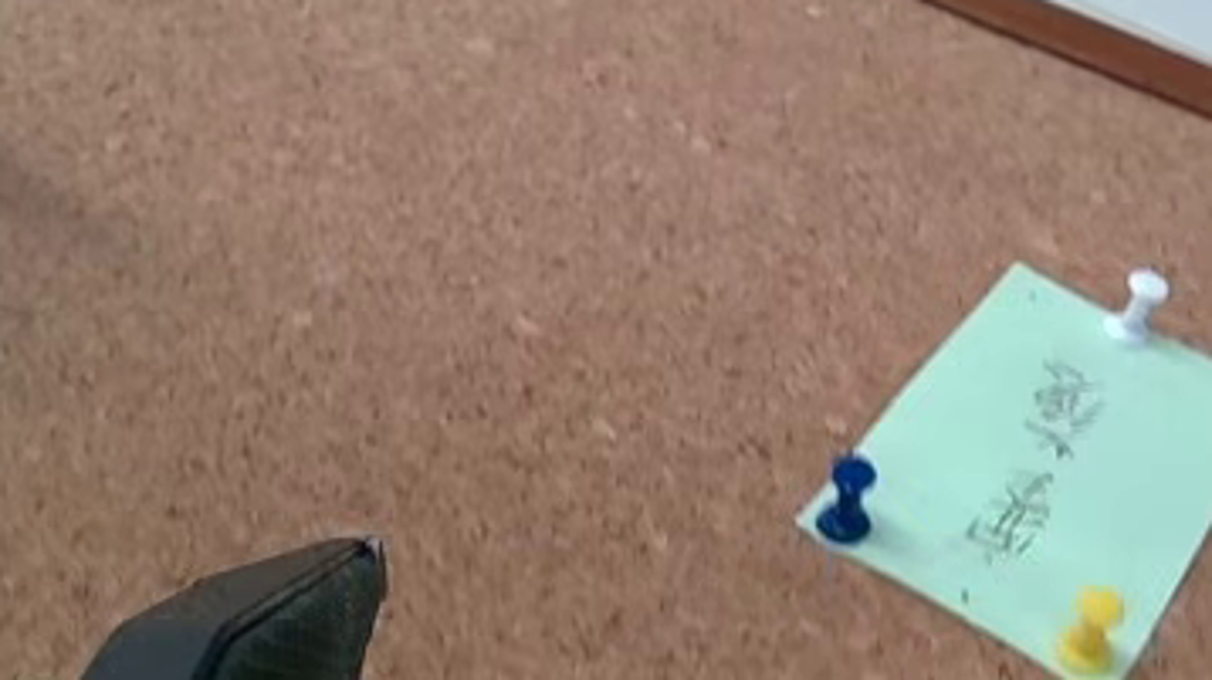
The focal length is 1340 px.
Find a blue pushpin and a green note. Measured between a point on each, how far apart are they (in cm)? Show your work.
Blue pushpin: pixel (841, 522), depth ≈ 19.1 cm
Green note: pixel (1051, 458), depth ≈ 20.5 cm
Difference across the image ≈ 3.5 cm
Depth difference = 20.5 - 19.1 = 1.4 cm
Straight-line distance = √(difference across the image² + depth difference²) = √(3.5² + 1.4²) = 3.8 cm
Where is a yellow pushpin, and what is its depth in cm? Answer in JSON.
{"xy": [1081, 644], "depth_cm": 17.8}
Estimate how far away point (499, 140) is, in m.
0.249
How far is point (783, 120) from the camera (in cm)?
26.1
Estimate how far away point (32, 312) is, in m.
0.209
